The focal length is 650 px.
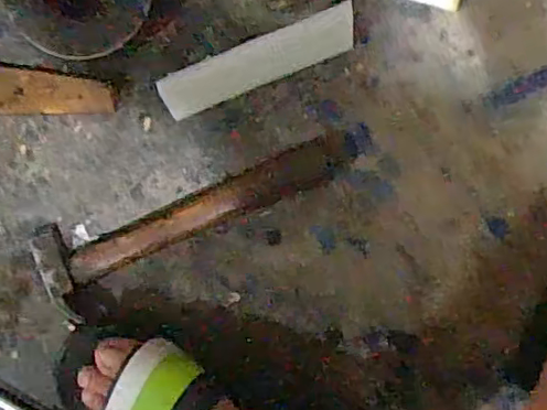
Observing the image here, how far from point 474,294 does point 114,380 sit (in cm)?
28.3

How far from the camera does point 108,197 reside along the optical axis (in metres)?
0.518

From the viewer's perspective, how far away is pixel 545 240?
1.669 ft

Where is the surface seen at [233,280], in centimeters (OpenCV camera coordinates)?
(-3.2, 6.1, 52.0)

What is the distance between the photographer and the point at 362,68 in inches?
20.35

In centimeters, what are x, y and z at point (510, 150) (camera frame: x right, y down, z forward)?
(18.6, -4.2, 51.4)

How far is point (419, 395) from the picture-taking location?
502 millimetres

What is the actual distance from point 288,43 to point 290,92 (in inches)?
1.43

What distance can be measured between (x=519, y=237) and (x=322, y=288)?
0.160 metres

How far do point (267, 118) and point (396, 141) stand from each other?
0.104 metres

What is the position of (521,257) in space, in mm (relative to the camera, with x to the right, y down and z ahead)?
(194, 41, 508)

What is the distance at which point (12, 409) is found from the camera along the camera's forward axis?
20.15 inches

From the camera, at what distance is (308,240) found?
524mm

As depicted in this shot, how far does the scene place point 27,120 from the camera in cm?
51.9

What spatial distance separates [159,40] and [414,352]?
31.3cm

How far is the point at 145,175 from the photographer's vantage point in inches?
20.40

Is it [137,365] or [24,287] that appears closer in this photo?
[137,365]

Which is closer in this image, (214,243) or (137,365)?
(137,365)

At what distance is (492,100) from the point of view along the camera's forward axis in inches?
20.29

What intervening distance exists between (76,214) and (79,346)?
103 mm
